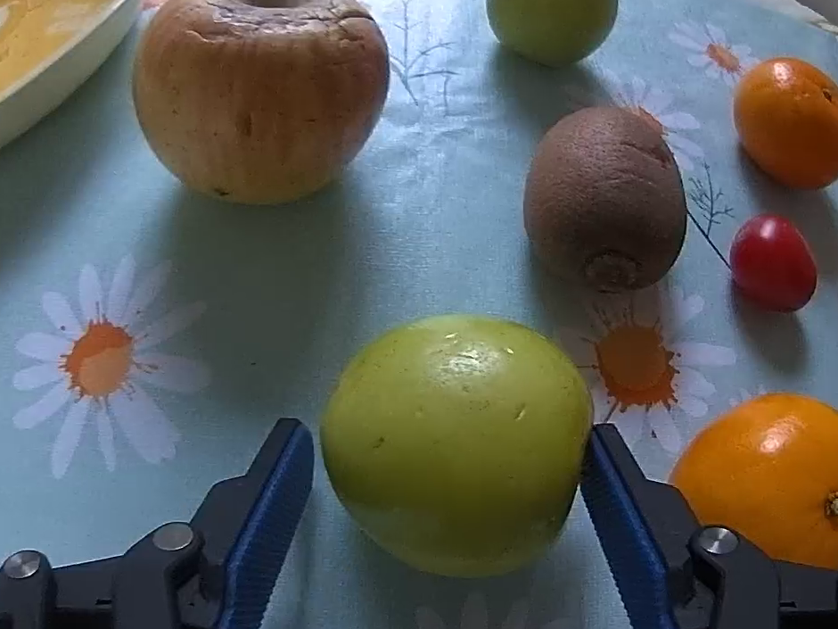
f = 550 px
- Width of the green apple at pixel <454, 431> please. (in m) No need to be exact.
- Approximately 0.05 m
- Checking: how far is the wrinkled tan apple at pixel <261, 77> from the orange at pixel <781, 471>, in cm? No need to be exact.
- Approximately 14 cm
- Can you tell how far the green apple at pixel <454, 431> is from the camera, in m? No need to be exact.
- Approximately 0.09 m
